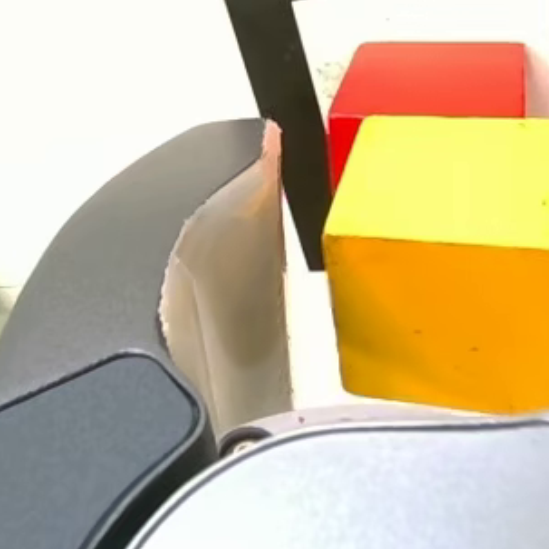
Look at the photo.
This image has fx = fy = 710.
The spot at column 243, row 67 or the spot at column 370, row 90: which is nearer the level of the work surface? The spot at column 243, row 67.
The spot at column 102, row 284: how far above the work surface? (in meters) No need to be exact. About 0.12 metres.
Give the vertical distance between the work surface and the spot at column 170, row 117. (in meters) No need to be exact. About 0.00 metres.
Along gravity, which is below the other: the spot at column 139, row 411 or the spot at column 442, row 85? The spot at column 442, row 85.
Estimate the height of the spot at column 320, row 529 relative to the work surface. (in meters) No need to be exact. About 0.14 metres.
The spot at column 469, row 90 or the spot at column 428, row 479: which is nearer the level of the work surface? The spot at column 469, row 90.
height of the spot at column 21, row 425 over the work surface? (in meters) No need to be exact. About 0.14 metres.
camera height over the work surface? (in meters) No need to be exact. About 0.17 metres.
